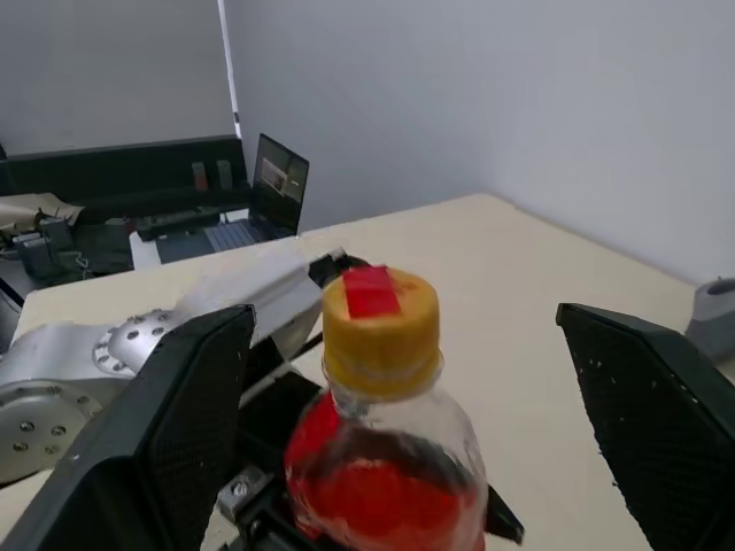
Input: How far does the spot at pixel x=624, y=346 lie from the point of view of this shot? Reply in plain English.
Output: Around 7.7cm.
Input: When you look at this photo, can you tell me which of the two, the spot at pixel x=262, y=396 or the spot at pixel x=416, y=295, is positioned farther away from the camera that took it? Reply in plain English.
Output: Probably the spot at pixel x=262, y=396.
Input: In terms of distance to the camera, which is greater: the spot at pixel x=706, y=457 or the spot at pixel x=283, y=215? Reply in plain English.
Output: I'd go with the spot at pixel x=283, y=215.
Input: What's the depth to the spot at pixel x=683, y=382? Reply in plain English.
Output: Maybe 6.4cm.
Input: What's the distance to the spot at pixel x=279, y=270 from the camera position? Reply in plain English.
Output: It's about 15.3cm away.
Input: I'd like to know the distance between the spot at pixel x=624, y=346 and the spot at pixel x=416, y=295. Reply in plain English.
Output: Roughly 3.9cm in a straight line.
